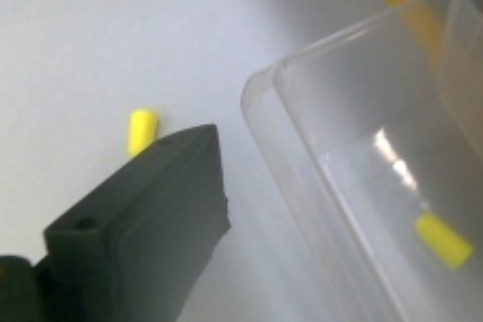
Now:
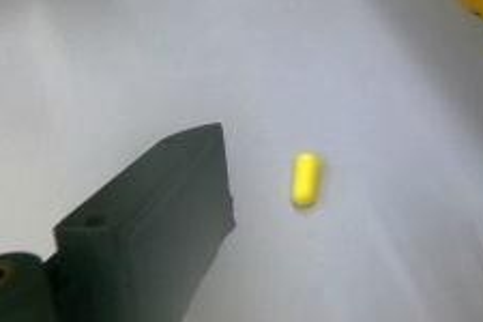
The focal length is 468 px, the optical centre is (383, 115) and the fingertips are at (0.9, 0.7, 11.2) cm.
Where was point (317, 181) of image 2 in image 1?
[153, 136]
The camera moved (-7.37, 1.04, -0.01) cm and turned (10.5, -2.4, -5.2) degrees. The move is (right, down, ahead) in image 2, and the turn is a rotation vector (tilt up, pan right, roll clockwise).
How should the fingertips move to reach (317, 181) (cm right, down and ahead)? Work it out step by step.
In image 1: (153, 136)
Lens distortion: small
Corrected for the turn = (153, 136) rotated by (-10.5, 2.4, 5.2) degrees = (168, 202)
Shift in x = 168 - 317 = -149 px
Pixels from centre = 168 - 383 = -215 px
Depth = (focal length × move right - pixels from centre × move ahead) / shift = (468 × (-7.37) - (-215) × (-0.01)) / (-149) = (-3449.16 - 2.15) / (-149) = -3451.31 / (-149) = 23.2 cm
Right of the camera = (x - centre x) × depth / focal length = (317 - 383) × 23.2 / 468 = -3.3 cm
Down from the camera = (y - centre y) × depth / focal length = (181 - 115) × 23.2 / 468 = 3.3 cm
From the fingertips = (right, down, depth) - fingertips = (-3.3, 3.3, 23.2) - (0.9, 0.7, 11.2) = (-4.2, 2.6, 12.0) cm
Is that point where the fingertips would close? no
